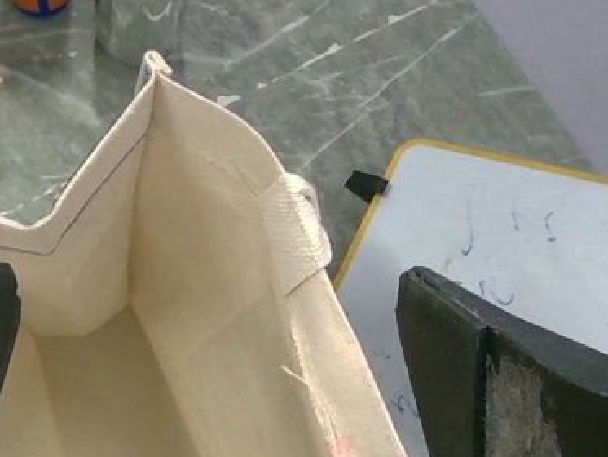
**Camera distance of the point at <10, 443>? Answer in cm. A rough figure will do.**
approx. 43 centimetres

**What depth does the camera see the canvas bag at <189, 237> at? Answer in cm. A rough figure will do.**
approx. 32 centimetres

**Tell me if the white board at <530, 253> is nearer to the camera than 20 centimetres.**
no

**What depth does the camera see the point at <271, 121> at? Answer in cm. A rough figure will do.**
approx. 56 centimetres

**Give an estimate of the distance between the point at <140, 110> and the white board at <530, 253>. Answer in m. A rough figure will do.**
approx. 0.34 metres

